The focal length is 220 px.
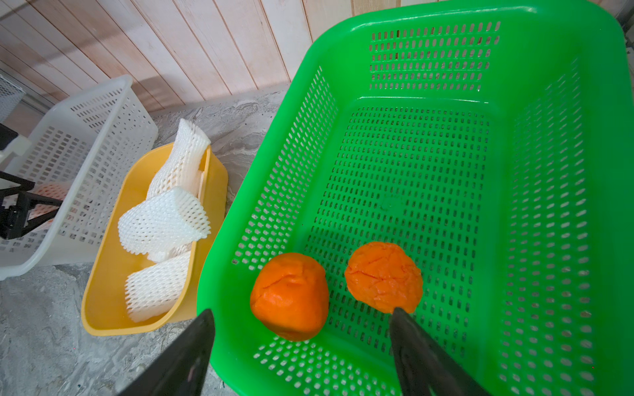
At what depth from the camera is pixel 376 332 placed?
0.703 feet

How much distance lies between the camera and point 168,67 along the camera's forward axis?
1.552ft

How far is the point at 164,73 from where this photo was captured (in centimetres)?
48.7

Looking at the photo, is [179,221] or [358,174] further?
[358,174]

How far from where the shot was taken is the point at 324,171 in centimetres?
30.4

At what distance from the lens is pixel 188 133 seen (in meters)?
0.300

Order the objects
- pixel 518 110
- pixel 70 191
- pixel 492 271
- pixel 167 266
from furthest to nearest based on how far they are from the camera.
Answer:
pixel 70 191 > pixel 167 266 > pixel 518 110 > pixel 492 271

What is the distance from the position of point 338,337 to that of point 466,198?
190mm

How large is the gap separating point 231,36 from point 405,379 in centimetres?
49.1

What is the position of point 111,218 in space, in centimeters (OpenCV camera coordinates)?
(-28.0, 3.2, 32.3)

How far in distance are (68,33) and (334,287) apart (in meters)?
0.673

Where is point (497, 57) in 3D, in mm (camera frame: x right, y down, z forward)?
(205, -136, 234)

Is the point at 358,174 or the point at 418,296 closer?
the point at 418,296

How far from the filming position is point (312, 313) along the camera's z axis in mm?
190

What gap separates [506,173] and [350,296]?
0.203 metres

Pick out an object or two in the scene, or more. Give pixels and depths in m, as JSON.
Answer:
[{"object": "green basket", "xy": [429, 55], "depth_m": 0.259}]

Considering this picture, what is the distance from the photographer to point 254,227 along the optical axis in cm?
22.3

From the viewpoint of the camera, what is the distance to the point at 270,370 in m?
0.159
